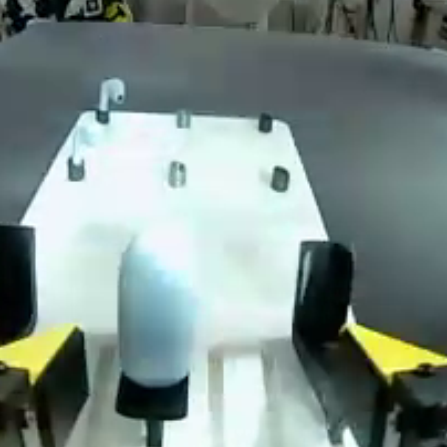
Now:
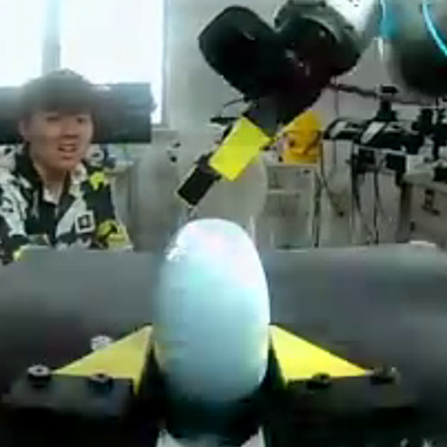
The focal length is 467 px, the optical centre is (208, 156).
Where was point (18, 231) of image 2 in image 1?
[30, 11]
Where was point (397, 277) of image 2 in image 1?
[419, 75]
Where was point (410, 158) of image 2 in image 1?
out of view
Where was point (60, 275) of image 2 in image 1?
[65, 45]
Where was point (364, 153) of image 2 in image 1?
out of view
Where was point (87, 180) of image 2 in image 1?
out of view
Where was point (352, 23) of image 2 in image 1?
out of view
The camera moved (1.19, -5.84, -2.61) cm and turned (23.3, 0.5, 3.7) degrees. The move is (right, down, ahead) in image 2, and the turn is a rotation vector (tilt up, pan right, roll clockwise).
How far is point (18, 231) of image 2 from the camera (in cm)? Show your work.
Same point in image 1: (30, 11)
Lens distortion: too large to triangulate
Estimated depth ≈ 104.9 cm
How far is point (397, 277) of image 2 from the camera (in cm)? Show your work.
Same point in image 1: (419, 75)
Lens distortion: too large to triangulate
Estimated depth ≈ 57.9 cm
